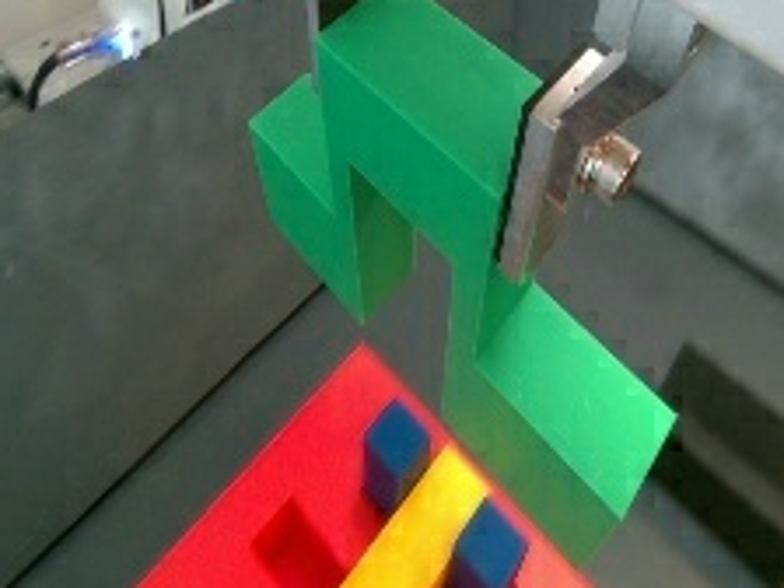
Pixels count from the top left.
how long the blue block at (x=397, y=442) is? In cm, please. Leave out the unit.
5.5
Say how far the blue block at (x=397, y=442) is from the bright green notched plastic block at (x=414, y=127). In cm, please. Leave out the unit.
21.1
Which is the more faraway one, the blue block at (x=397, y=442) or the bright green notched plastic block at (x=414, y=127)?
blue block
